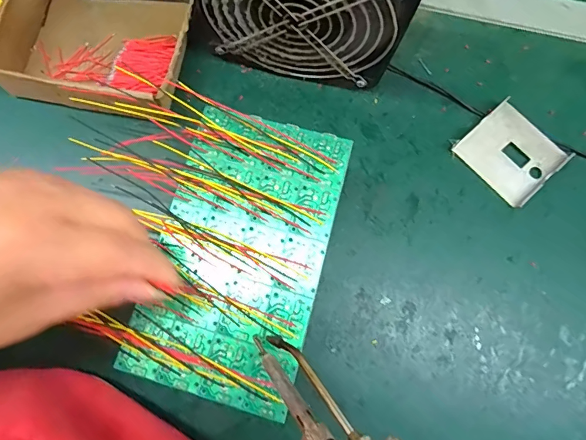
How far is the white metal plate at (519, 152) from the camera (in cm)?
35.1
